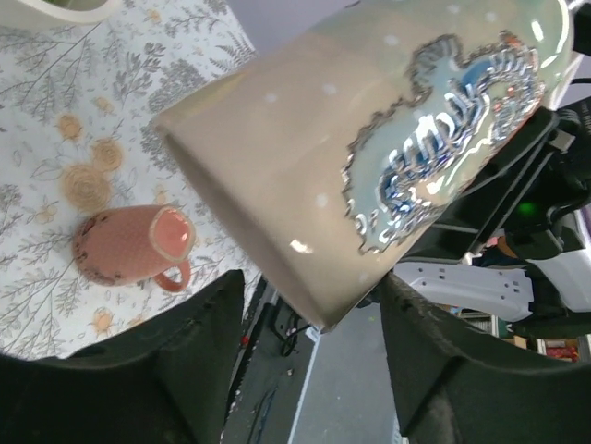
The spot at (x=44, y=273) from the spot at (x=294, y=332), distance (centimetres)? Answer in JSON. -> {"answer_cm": 33.6}
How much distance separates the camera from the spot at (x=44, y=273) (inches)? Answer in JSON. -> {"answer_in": 12.7}
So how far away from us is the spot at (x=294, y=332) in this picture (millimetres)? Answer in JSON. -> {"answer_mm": 568}
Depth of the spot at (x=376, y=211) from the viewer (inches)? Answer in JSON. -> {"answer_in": 4.2}
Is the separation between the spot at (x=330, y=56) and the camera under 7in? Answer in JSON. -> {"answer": true}
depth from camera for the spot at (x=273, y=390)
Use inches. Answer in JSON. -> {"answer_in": 20.2}
